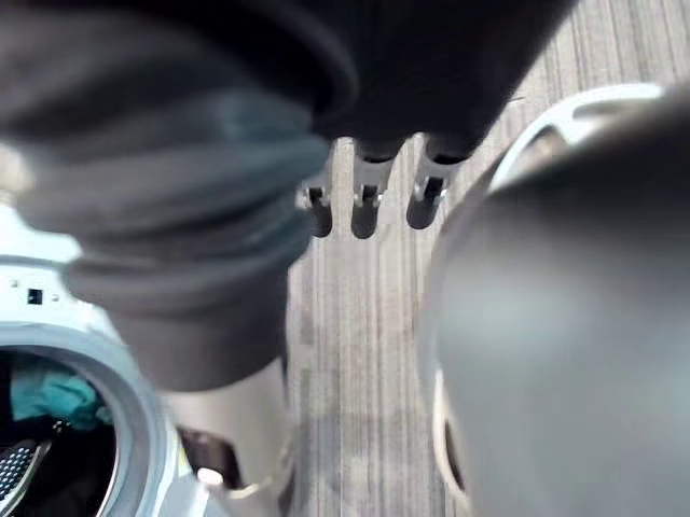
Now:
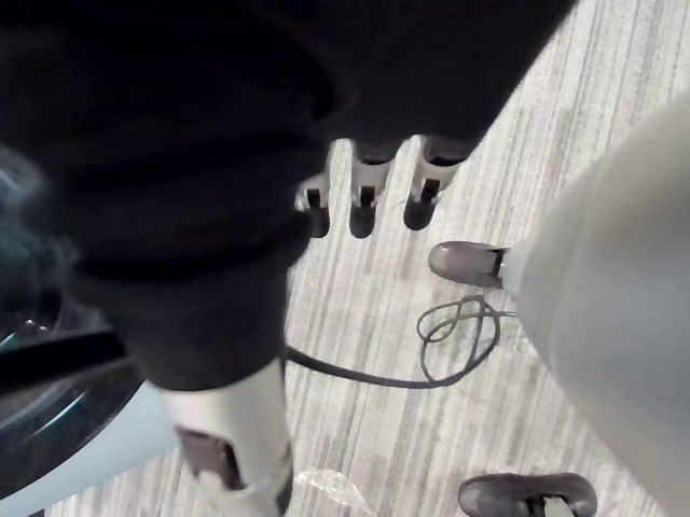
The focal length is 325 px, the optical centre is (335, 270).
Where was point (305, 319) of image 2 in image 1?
[357, 404]
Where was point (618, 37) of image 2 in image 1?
[594, 50]
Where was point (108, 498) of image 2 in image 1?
out of view
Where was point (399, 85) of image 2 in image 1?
on the gripper
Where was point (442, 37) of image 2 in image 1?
on the gripper
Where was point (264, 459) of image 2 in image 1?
on the gripper
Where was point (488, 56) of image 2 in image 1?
on the gripper
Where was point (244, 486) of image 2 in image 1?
on the gripper
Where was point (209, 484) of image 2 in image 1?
on the gripper
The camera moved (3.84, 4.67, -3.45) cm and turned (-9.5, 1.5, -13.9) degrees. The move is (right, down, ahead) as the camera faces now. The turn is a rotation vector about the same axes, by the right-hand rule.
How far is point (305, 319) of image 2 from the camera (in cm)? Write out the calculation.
Same point in image 1: (357, 404)
Lens distortion: small
With the camera's turn undone = (357, 404) rotated by (9.5, -1.5, 13.9) degrees = (323, 345)
Shift in y = 345 - 319 = 26 px
Pixels from centre = 345 - 270 = 75 px
Depth = (focal length * move down - pixels from centre * move ahead) / shift = (325 * 4.67 - 75 * (-3.45)) / 26 = (1517.75 - (-258.75)) / 26 = 1776.5 / 26 = 68.3 cm
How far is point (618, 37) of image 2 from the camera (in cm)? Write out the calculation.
Same point in image 1: (594, 50)
Lens distortion: too large to triangulate
Depth ~ 51.8 cm
